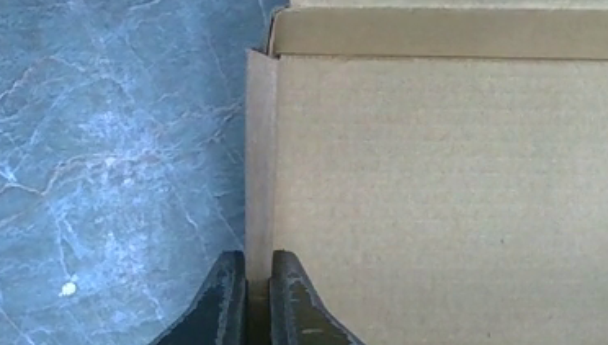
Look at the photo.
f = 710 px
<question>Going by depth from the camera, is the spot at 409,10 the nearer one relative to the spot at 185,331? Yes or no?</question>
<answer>no</answer>
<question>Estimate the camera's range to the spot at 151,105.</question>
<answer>17.5 centimetres</answer>
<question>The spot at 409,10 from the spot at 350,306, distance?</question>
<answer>8.2 centimetres</answer>
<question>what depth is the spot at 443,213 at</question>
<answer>17.7 centimetres</answer>
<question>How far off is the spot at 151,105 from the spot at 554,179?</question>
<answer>10.2 centimetres</answer>
